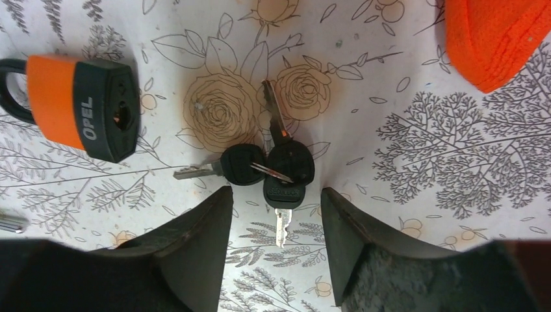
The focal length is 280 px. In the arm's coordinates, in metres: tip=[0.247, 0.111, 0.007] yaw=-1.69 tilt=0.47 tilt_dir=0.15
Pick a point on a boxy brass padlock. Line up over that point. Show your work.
Boxy brass padlock: pixel (83, 113)
Going straight down, the gripper lands at: (276, 193)
Offset right in the image ≈ -0.081 m
Offset up in the image ≈ 0.048 m
Image right, in the arm's axes = (cos(yaw), sin(yaw)) = (cos(-1.69), sin(-1.69)) = (-0.119, -0.993)
Image up, in the arm's axes = (-sin(yaw), cos(yaw)) = (0.993, -0.119)
Move = offset right * image right + offset up * image up = -0.081 * (-0.119, -0.993) + 0.048 * (0.993, -0.119) = (0.057, 0.075) m
Goal = tip + move = (0.247, 0.111) + (0.057, 0.075) = (0.304, 0.186) m
Length of the move = sqrt(0.057^2 + 0.075^2) = 0.094 m
Lined up before the move (within 0.02 m)? 0.094 >= 0.02, so no
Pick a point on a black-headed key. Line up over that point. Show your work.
Black-headed key: pixel (230, 167)
Going straight down, the gripper lands at: (276, 193)
Offset right in the image ≈ -0.024 m
Offset up in the image ≈ 0.014 m
Image right, in the arm's axes = (cos(yaw), sin(yaw)) = (cos(-1.69), sin(-1.69)) = (-0.119, -0.993)
Image up, in the arm's axes = (-sin(yaw), cos(yaw)) = (0.993, -0.119)
Move = offset right * image right + offset up * image up = -0.024 * (-0.119, -0.993) + 0.014 * (0.993, -0.119) = (0.017, 0.022) m
Goal = tip + move = (0.247, 0.111) + (0.017, 0.022) = (0.264, 0.133) m
Length of the move = sqrt(0.017^2 + 0.022^2) = 0.028 m
Lined up before the move (within 0.02 m)? 0.028 >= 0.02, so no
